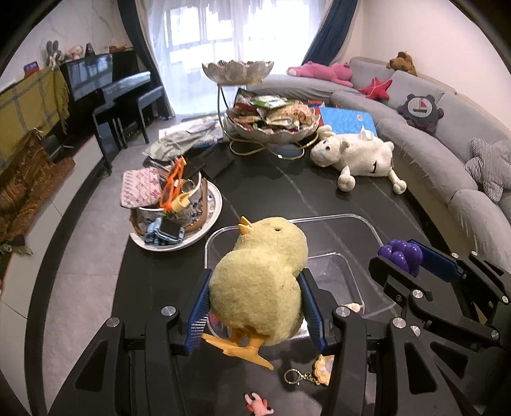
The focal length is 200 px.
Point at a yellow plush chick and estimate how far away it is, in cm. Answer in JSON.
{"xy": [262, 282], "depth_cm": 8.9}
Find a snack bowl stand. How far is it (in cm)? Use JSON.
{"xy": [271, 125], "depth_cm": 46.2}
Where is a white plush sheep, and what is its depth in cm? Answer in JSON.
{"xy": [358, 157], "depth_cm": 45.8}
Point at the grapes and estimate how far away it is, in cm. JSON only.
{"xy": [402, 253], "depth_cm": 10.9}
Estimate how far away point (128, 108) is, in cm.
136.9
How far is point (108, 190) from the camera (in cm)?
116.3
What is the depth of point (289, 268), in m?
0.100
